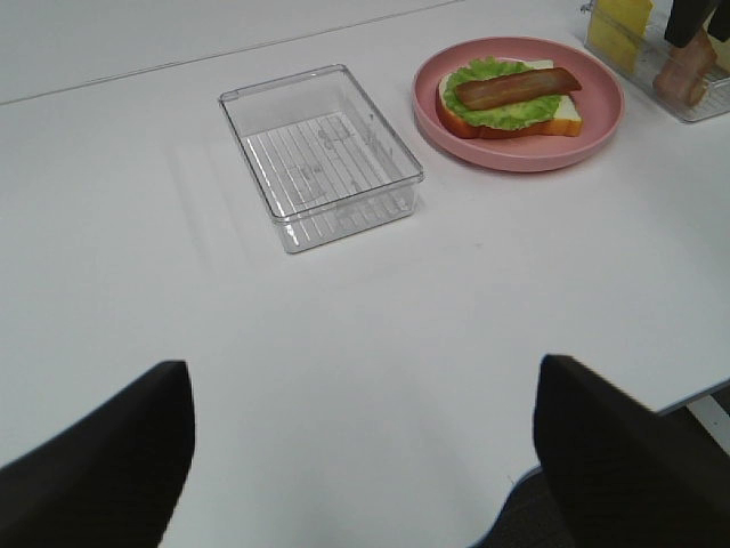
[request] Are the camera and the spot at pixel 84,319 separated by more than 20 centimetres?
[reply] yes
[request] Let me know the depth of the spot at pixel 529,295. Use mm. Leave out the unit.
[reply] 441
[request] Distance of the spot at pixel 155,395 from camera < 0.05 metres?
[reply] no
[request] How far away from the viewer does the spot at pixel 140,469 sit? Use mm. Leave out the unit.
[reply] 94
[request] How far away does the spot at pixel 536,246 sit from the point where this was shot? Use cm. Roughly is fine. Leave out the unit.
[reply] 48
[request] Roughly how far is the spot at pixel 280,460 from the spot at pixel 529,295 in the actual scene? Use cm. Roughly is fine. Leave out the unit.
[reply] 22
